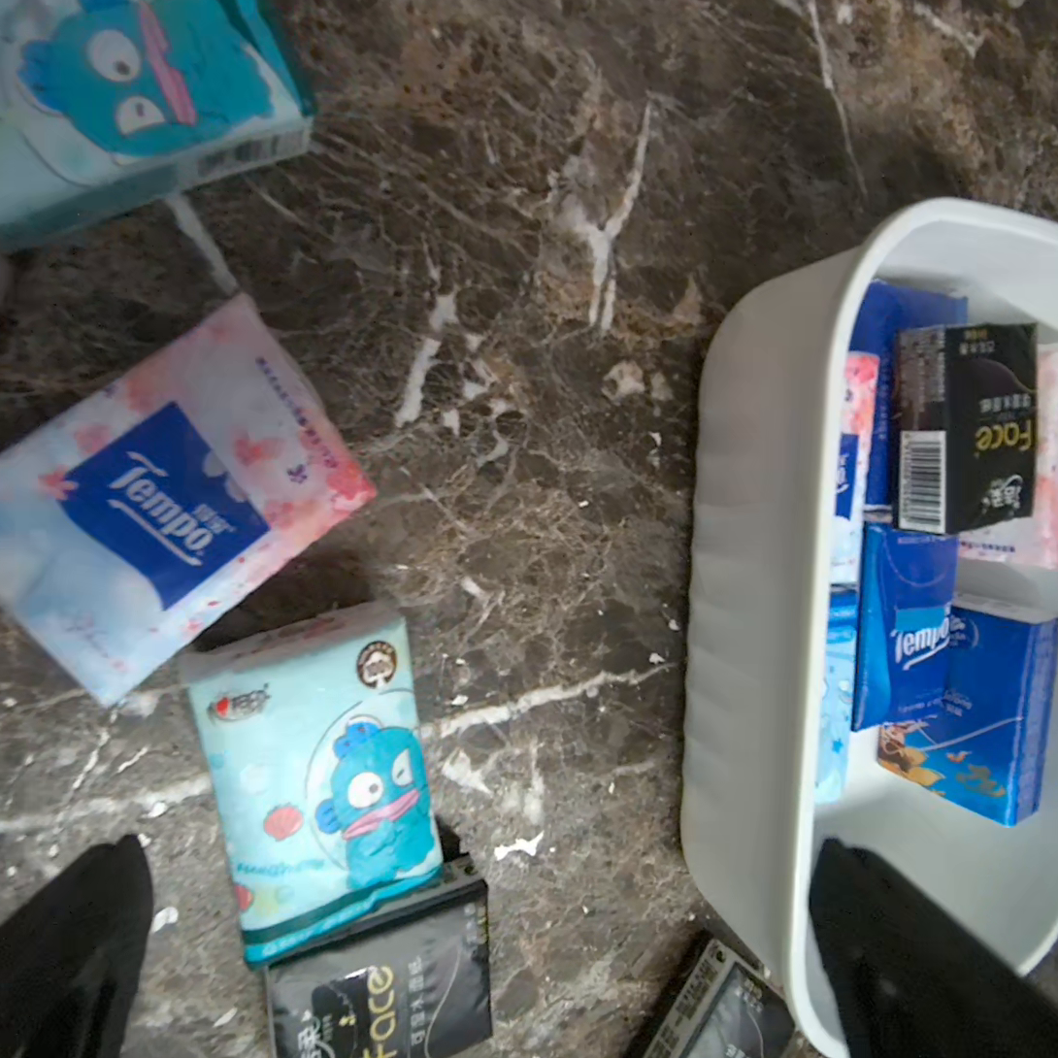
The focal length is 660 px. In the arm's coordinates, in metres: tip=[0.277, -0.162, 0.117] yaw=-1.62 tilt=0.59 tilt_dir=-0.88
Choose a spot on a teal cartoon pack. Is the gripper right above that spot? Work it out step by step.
Teal cartoon pack: pixel (301, 697)
Where the gripper would land: (362, 704)
Offset right in the image ≈ -0.015 m
Offset up in the image ≈ 0.004 m
Image right, in the arm's axes = (cos(yaw), sin(yaw)) = (cos(-1.62), sin(-1.62)) = (-0.049, -0.999)
Image up, in the arm's axes = (-sin(yaw), cos(yaw)) = (0.999, -0.049)
Move = offset right × image right + offset up × image up = -0.015 × (-0.049, -0.999) + 0.004 × (0.999, -0.049) = (0.005, 0.015) m
New position = tip + move = (0.277, -0.162) + (0.005, 0.015) = (0.282, -0.147) m
Distance to move = √(0.005² + 0.015²) = 0.016 m
Lined up (within 0.02 m)? 0.016 < 0.02, so yes
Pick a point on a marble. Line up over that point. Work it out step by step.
Marble: pixel (618, 126)
Where the gripper would land: (362, 704)
Offset right in the image ≈ 0.093 m
Offset up in the image ≈ 0.155 m
Image right, in the arm's axes = (cos(yaw), sin(yaw)) = (cos(-1.62), sin(-1.62)) = (-0.049, -0.999)
Image up, in the arm's axes = (-sin(yaw), cos(yaw)) = (0.999, -0.049)
Move = offset right × image right + offset up × image up = 0.093 × (-0.049, -0.999) + 0.155 × (0.999, -0.049) = (0.150, -0.101) m
New position = tip + move = (0.277, -0.162) + (0.150, -0.101) = (0.427, -0.263) m
Distance to move = √(0.150² + (-0.101)²) = 0.181 m
Lined up before moving (within 0.02 m)? 0.181 ≥ 0.02, so no
